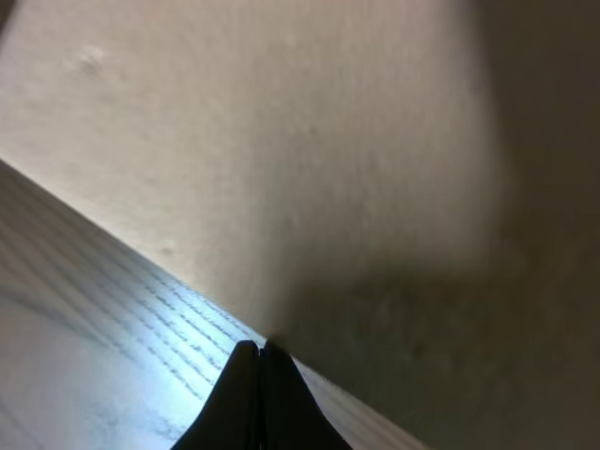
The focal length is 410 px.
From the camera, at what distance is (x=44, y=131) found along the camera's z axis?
82 mm

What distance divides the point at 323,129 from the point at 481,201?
31mm

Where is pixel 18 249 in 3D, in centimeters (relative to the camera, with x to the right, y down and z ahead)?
(-14.9, 1.3, 19.9)

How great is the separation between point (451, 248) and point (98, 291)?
0.18 m

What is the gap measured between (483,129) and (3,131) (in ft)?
0.32

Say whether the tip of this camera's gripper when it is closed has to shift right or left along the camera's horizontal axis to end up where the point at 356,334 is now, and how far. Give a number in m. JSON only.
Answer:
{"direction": "right", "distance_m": 0.021}

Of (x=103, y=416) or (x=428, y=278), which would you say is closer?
(x=428, y=278)

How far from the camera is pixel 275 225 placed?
0.261ft

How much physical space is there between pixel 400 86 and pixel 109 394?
205 mm

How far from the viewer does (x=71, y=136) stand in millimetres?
82

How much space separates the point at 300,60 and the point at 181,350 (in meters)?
0.16

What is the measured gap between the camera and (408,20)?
75mm

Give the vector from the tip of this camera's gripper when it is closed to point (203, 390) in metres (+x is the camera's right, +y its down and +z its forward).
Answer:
(-0.038, 0.047, 0.101)

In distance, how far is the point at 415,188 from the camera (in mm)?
77

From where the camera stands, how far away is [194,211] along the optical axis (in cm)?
8.1

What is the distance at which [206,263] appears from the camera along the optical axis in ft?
0.27

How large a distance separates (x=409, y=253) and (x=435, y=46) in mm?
37

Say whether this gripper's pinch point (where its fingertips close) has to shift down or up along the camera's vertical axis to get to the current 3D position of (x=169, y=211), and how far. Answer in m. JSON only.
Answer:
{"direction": "up", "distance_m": 0.037}

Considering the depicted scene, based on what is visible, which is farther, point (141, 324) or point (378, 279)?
point (141, 324)

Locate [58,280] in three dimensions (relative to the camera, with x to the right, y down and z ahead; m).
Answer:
(-0.126, 0.029, 0.198)

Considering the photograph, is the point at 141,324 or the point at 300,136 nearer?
the point at 300,136

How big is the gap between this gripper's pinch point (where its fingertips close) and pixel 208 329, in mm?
105

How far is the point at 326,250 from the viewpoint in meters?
0.08

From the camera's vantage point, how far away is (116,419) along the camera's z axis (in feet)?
0.66

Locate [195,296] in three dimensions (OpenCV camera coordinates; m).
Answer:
(-0.051, 0.035, 0.192)
